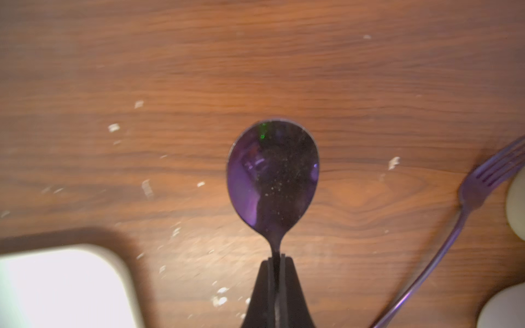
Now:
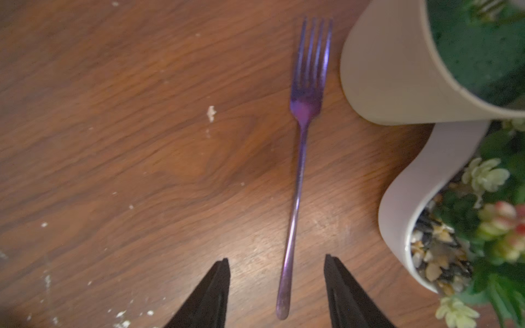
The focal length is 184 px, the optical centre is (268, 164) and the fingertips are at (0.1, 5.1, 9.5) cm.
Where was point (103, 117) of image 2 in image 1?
[304, 121]
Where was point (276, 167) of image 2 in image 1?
[419, 231]
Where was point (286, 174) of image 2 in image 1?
[424, 240]
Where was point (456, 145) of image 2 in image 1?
out of view
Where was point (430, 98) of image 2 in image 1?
out of view
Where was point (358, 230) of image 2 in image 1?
[456, 312]
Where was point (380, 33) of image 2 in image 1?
out of view
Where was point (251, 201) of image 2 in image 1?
[385, 248]
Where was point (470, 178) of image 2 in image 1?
out of view
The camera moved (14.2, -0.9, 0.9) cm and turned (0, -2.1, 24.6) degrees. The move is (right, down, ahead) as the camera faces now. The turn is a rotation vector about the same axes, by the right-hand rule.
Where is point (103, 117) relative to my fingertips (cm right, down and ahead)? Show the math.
Same point in image 1: (304, 121)
Lens distortion: small
With the camera's turn undone = (304, 121) rotated by (0, 2.1, -24.6) degrees = (289, 108)
Parallax in x = 289 - 103 = 186 px
Pixels from centre = 289 - 268 = 21 px
Depth = (focal length * move right - pixels from centre * move ahead) / parallax = (184 * 14.2 - 21 * 0.9) / 186 = (2612.8 - 18.9) / 186 = 2593.9 / 186 = 13.9 cm
Right of the camera: about -12.5 cm
Down from the camera: about -3.4 cm
From the fingertips = (right, down, depth) - fingertips = (-12.5, -3.4, 13.9) - (0.1, 5.1, 9.5) = (-12.6, -8.5, 4.4) cm
Between the fingers? no
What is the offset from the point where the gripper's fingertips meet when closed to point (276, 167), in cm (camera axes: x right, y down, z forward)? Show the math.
Same point in image 1: (419, 231)
Lens distortion: small
With the camera's turn undone = (419, 231) rotated by (0, 2.1, -24.6) degrees = (445, 161)
Parallax in x = 445 - 276 = 169 px
Pixels from centre = 445 - 268 = 177 px
Depth = (focal length * move right - pixels from centre * move ahead) / parallax = (184 * 14.2 - 177 * 0.9) / 169 = (2612.8 - 159.3) / 169 = 2453.5 / 169 = 14.5 cm
Right of the camera = (x - centre x) * depth / focal length = (276 - 268) * 14.5 / 184 = 0.6 cm
Down from the camera = (y - centre y) * depth / focal length = (167 - 164) * 14.5 / 184 = 0.2 cm
From the fingertips = (right, down, depth) - fingertips = (0.6, 0.2, 14.5) - (0.1, 5.1, 9.5) = (0.5, -4.9, 5.0) cm
Between the fingers? no
